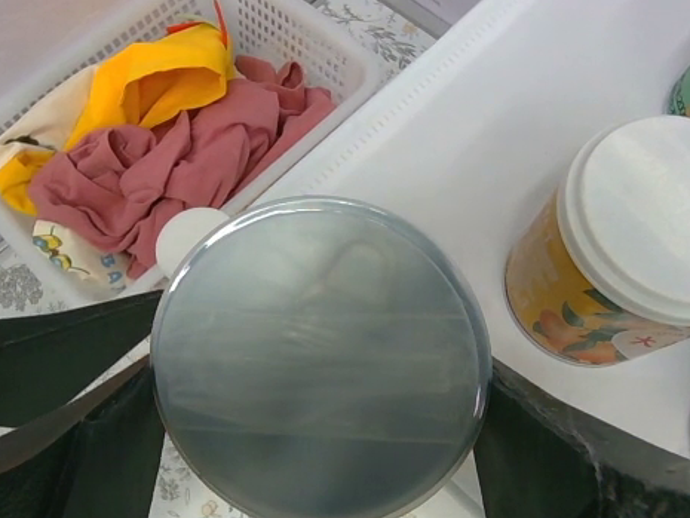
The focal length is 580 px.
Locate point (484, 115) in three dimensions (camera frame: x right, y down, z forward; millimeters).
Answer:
(62, -64, 265)

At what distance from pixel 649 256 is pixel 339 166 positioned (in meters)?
0.130

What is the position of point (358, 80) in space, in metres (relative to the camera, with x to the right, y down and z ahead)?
(0.012, -0.166, 0.554)

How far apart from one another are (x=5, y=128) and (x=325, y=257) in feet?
1.838

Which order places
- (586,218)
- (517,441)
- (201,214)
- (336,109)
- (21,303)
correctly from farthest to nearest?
(21,303) → (336,109) → (201,214) → (586,218) → (517,441)

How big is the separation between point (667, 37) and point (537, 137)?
8.6 centimetres

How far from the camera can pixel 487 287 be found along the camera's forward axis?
0.773ft

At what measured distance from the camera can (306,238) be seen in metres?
0.122

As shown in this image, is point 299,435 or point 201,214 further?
point 201,214

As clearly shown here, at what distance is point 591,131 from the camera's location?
0.264 metres

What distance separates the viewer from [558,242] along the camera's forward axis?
0.178 metres

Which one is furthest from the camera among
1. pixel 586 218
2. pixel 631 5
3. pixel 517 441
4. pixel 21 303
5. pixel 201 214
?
pixel 21 303

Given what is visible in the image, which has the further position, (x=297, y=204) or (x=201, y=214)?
(x=201, y=214)

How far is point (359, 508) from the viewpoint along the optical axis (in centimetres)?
12.1

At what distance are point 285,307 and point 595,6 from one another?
0.822 ft

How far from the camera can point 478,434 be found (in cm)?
12.1

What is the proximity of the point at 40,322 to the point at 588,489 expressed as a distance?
0.564 ft

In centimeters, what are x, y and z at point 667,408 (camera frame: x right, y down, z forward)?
(12.0, 5.6, 21.8)

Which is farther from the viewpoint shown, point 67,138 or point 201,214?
point 67,138

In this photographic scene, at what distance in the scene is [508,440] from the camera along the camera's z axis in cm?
11.0

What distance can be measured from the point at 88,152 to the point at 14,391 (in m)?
0.345

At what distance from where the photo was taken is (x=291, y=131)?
0.525 metres

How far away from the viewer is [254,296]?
0.122 metres
